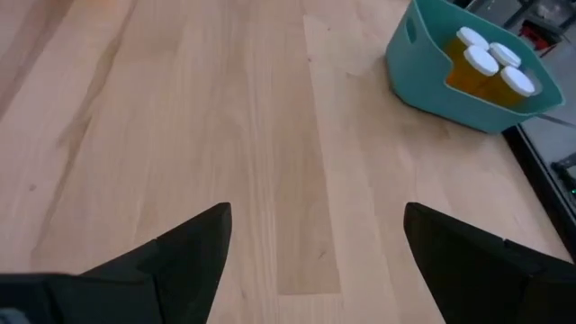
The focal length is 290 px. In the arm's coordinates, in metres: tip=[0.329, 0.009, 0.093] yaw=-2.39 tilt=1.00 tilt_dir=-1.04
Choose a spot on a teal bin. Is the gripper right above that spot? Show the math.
Teal bin: at (418, 63)
Spot straight below the gripper: (252, 277)
Gap right in the picture ≈ 0.157 m
Gap up in the picture ≈ 0.227 m
Picture right, in the arm's axes = (cos(yaw), sin(yaw)) = (cos(-2.39), sin(-2.39)) = (-0.731, -0.683)
Picture up, in the arm's axes = (-sin(yaw), cos(yaw)) = (0.683, -0.731)
Move = gap right × picture right + gap up × picture up = 0.157 × (-0.731, -0.683) + 0.227 × (0.683, -0.731) = (0.040, -0.273) m
Goal = tip + move = (0.329, 0.009) + (0.040, -0.273) = (0.369, -0.264) m
Distance to move = √(0.040² + (-0.273)²) = 0.276 m
Lined up (within 0.02 m)? 0.276 ≥ 0.02, so no
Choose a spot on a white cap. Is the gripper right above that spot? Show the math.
White cap: at (481, 59)
Spot straight below the gripper: (252, 277)
Gap right in the picture ≈ 0.244 m
Gap up in the picture ≈ 0.254 m
Picture right, in the arm's axes = (cos(yaw), sin(yaw)) = (cos(-2.39), sin(-2.39)) = (-0.731, -0.683)
Picture up, in the arm's axes = (-sin(yaw), cos(yaw)) = (0.683, -0.731)
Move = gap right × picture right + gap up × picture up = 0.244 × (-0.731, -0.683) + 0.254 × (0.683, -0.731) = (-0.005, -0.352) m
Goal = tip + move = (0.329, 0.009) + (-0.005, -0.352) = (0.324, -0.343) m
Distance to move = √((-0.005)² + (-0.352)²) = 0.352 m
Lined up (within 0.02 m)? 0.352 ≥ 0.02, so no
